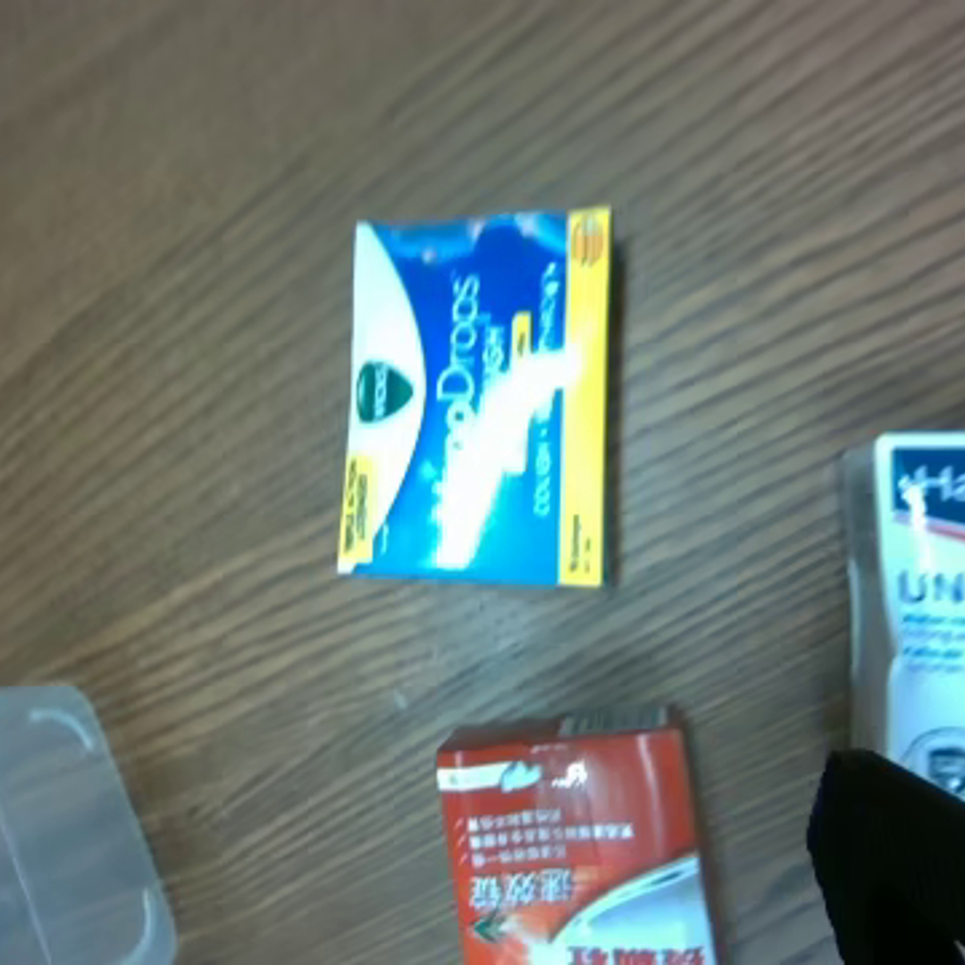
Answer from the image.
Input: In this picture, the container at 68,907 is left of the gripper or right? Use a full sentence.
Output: The container at 68,907 is positioned to the gripper's left.
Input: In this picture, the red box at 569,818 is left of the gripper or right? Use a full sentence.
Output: The red box at 569,818 is positioned to the gripper's right.
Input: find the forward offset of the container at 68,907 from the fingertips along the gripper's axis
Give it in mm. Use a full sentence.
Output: The fingertips would draw level with the container at 68,907 after a forward move of 111 millimeters.
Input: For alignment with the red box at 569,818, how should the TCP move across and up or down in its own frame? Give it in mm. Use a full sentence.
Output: Aligning the claw with the red box at 569,818 in the end effector's frame takes 50 millimeters right and 115 millimeters down.
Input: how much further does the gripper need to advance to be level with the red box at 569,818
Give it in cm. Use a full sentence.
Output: In the pointing direction, the distance still to close between the jaws and the red box at 569,818 is 10.9 centimeters.
